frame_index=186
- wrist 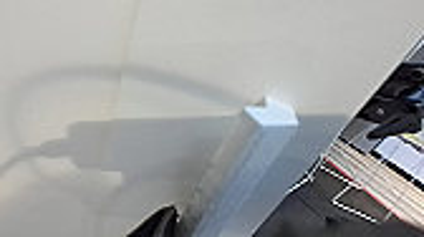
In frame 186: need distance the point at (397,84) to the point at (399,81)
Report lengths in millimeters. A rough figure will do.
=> 5 mm.
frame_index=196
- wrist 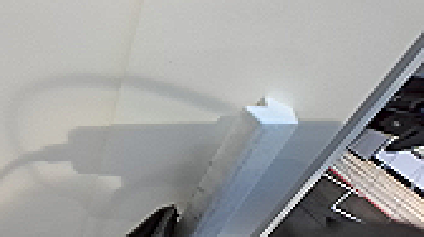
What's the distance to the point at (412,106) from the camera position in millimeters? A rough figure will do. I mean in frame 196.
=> 323 mm.
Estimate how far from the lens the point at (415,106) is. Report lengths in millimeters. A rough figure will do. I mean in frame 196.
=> 320 mm.
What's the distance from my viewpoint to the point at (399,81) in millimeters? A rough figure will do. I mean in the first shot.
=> 311 mm.
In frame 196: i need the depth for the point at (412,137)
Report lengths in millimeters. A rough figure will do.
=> 289 mm.
